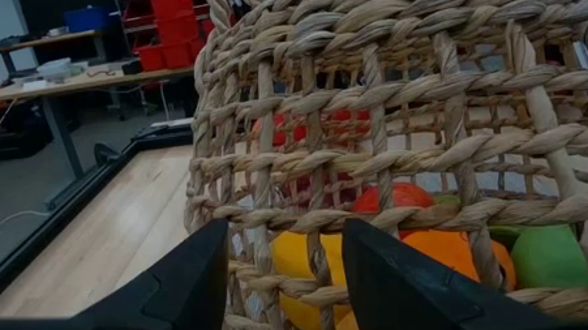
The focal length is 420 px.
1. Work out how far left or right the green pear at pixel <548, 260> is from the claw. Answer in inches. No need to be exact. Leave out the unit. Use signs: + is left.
-6
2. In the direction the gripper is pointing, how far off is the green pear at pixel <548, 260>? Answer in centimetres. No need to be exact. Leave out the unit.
11
